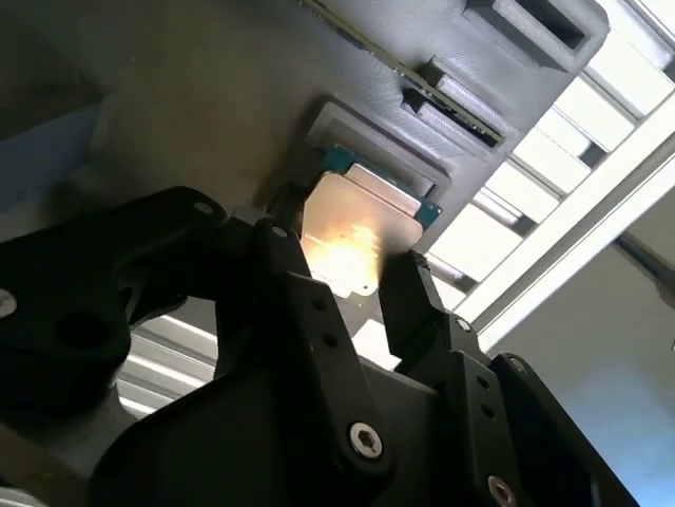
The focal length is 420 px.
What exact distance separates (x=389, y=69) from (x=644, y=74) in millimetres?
100

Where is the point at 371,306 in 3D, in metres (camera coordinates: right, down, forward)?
(0.017, 0.027, 0.207)

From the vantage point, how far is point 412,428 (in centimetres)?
7.7

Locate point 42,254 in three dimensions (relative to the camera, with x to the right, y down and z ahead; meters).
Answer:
(-0.050, 0.000, 0.071)

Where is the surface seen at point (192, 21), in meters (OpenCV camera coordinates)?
(-0.050, -0.080, 0.142)

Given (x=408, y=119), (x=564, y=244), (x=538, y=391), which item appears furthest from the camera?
(x=564, y=244)

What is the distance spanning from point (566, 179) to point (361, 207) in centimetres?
10.1

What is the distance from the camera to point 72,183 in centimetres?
17.3

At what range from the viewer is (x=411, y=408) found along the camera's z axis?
82 mm

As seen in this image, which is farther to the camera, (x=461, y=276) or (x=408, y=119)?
(x=461, y=276)

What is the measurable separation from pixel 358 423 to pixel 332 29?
0.131 m

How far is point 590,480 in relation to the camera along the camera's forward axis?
0.082 meters

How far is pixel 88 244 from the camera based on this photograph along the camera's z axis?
7.8cm

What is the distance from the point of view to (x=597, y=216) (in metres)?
0.191

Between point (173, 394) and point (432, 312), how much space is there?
0.190 m

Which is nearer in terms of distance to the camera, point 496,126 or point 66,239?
point 66,239

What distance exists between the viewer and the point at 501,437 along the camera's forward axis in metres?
0.078

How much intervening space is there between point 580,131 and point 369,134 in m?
0.090

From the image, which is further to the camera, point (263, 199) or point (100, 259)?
point (263, 199)

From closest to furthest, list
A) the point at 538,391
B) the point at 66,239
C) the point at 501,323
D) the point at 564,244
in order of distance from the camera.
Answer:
1. the point at 66,239
2. the point at 538,391
3. the point at 564,244
4. the point at 501,323

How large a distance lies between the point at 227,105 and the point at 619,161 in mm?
165

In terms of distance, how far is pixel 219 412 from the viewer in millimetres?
65

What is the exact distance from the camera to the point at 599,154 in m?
0.176
